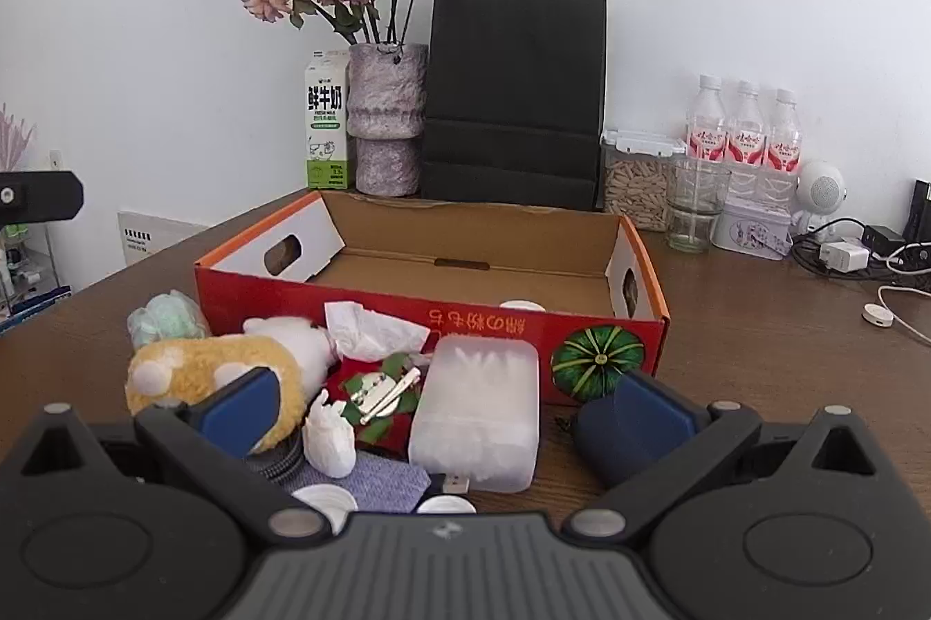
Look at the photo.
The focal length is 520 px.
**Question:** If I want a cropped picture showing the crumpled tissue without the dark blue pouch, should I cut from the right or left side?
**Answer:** right

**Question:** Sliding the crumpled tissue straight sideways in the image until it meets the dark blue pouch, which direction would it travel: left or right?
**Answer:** right

